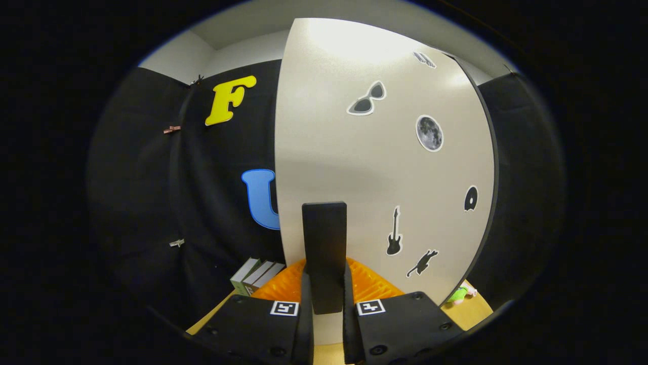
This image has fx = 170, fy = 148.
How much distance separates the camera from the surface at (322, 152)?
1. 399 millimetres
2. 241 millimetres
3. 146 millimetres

3

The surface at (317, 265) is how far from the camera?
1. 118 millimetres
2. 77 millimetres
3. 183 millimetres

1

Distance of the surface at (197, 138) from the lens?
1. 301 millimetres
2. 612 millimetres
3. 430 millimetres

2

